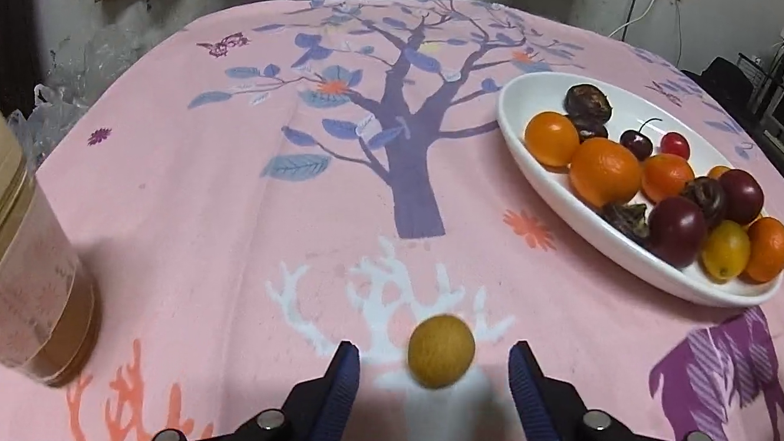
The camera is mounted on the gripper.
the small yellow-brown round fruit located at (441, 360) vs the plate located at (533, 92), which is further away The plate
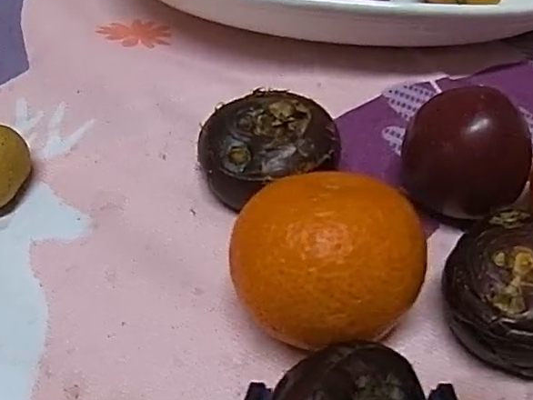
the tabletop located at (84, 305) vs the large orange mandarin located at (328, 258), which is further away The tabletop
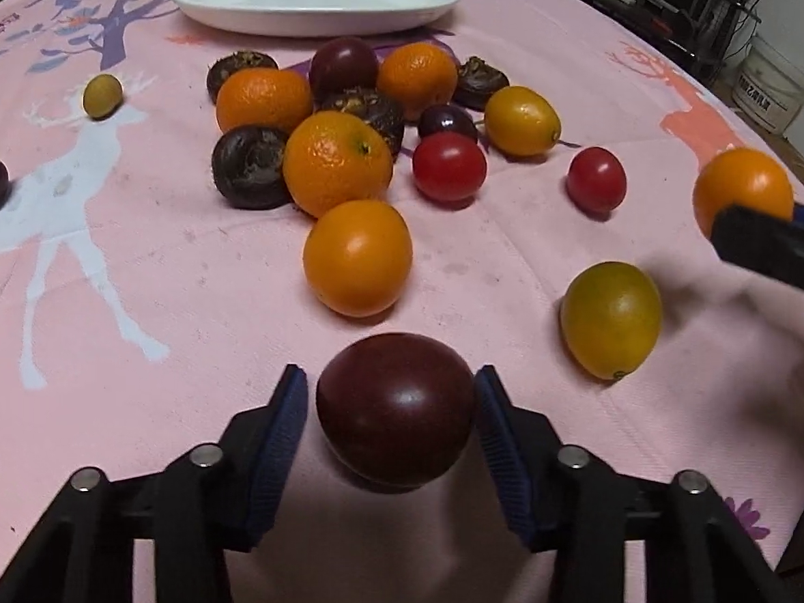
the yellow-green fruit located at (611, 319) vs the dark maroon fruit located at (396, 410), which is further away The yellow-green fruit
